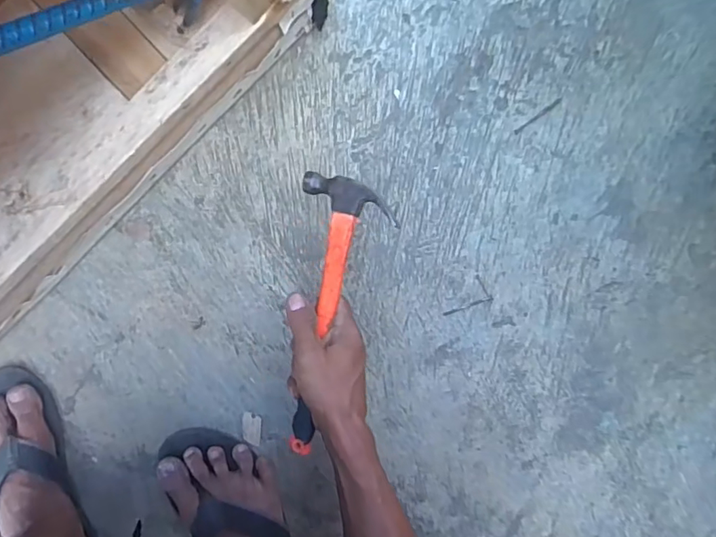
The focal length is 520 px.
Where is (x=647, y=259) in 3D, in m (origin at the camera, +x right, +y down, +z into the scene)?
(0.331, -0.009, 0.621)

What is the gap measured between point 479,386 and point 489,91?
0.34 meters

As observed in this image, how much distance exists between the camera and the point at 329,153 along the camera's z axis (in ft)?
1.97

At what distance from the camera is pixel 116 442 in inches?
23.30

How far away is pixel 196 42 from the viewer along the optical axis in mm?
479

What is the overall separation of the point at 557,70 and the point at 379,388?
1.347ft

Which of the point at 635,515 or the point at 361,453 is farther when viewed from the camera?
the point at 635,515

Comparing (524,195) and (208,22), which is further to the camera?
(524,195)

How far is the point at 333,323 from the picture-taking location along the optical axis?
0.49 meters

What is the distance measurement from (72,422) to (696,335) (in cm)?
73.7

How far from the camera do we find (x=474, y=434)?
2.013ft

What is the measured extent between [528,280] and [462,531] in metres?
0.31

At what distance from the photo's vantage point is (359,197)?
0.49 meters

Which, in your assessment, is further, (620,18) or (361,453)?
(620,18)

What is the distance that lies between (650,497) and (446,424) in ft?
0.85

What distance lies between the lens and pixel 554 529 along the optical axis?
2.024 feet

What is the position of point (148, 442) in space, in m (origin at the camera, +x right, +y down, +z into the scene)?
(-0.245, 0.204, 0.592)

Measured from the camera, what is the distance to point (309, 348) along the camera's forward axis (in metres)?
0.46

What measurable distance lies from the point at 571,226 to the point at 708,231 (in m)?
0.16

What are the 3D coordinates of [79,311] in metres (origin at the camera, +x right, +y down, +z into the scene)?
(-0.323, 0.050, 0.589)

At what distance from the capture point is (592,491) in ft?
2.03
